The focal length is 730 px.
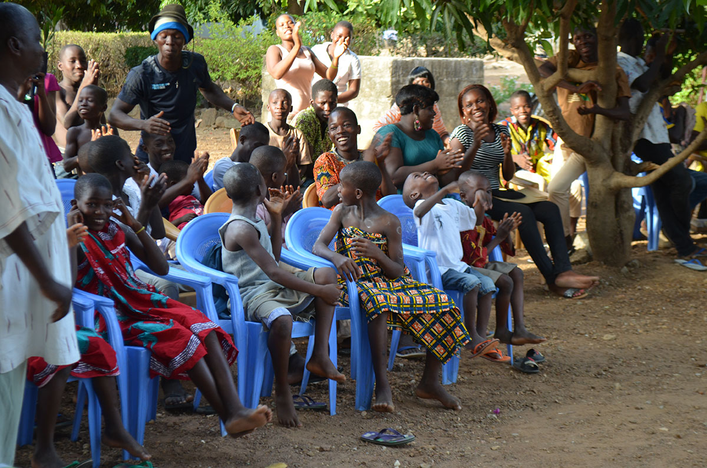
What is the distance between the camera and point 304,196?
521cm

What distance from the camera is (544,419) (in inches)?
149

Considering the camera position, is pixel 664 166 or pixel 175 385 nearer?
pixel 175 385

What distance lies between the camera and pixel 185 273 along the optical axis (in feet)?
11.6

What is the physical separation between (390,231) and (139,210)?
134 centimetres

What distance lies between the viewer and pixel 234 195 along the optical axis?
12.0 ft

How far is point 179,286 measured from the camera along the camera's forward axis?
414 cm

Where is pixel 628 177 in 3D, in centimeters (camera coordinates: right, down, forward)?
(245, -50, 654)

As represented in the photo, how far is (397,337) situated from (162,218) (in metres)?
1.52

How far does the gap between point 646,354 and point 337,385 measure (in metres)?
2.18

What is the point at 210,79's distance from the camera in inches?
229

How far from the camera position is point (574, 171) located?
22.9 feet

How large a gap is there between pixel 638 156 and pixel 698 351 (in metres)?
2.90

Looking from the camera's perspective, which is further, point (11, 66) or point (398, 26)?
point (398, 26)

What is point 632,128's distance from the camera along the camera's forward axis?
686 centimetres

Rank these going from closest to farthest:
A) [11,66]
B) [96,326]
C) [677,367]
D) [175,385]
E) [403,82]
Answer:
[11,66] → [96,326] → [175,385] → [677,367] → [403,82]

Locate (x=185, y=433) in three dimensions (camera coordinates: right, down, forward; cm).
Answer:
(-77, 92, 338)

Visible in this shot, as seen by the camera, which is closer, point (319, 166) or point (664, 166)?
point (319, 166)

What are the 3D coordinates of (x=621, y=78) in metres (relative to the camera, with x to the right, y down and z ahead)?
(2.37, -1.38, 6.49)

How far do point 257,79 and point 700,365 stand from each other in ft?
35.7

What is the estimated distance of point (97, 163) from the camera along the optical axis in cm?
383

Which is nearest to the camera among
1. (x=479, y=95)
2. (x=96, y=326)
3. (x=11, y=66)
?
(x=11, y=66)

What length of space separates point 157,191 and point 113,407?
3.73 ft
